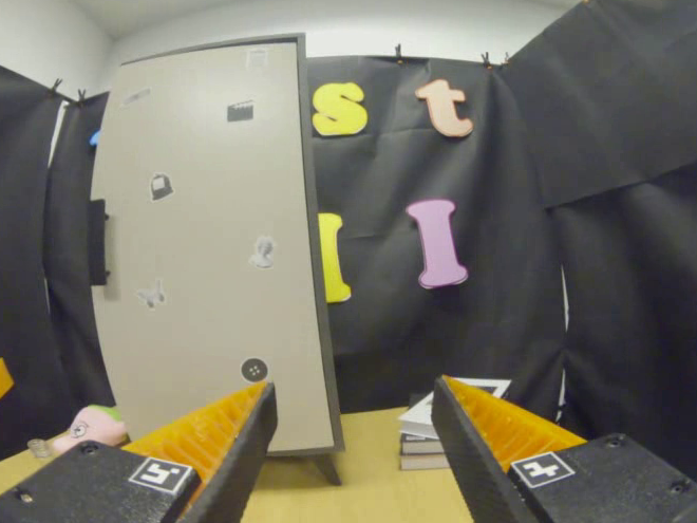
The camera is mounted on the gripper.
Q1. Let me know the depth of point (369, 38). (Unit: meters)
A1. 1.194 meters

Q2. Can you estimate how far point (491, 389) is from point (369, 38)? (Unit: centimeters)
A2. 157.9 centimeters

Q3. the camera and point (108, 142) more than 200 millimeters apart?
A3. yes

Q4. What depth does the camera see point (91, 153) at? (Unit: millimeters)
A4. 996 millimeters

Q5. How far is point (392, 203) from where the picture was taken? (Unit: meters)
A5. 1.059 meters

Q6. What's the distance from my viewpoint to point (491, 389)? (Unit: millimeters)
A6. 744 millimeters

